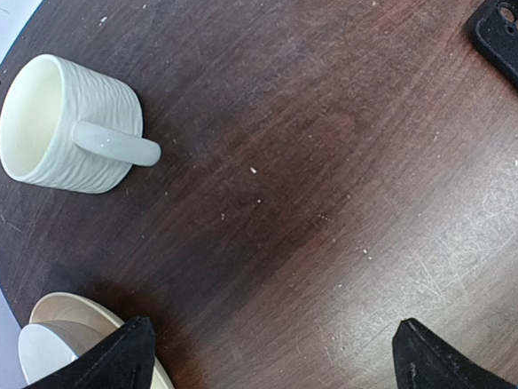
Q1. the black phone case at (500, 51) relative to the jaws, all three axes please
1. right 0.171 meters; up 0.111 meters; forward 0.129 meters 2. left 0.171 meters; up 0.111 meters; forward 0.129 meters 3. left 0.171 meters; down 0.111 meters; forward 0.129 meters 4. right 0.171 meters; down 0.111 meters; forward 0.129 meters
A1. 1. right 0.171 meters; up 0.111 meters; forward 0.129 meters

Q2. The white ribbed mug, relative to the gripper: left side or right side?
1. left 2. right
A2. 1. left

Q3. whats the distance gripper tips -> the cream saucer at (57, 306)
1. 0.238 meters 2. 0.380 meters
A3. 1. 0.238 meters

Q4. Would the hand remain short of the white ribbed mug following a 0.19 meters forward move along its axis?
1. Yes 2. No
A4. 2. No

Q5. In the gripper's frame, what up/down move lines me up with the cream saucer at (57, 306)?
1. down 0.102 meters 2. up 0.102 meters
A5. 1. down 0.102 meters

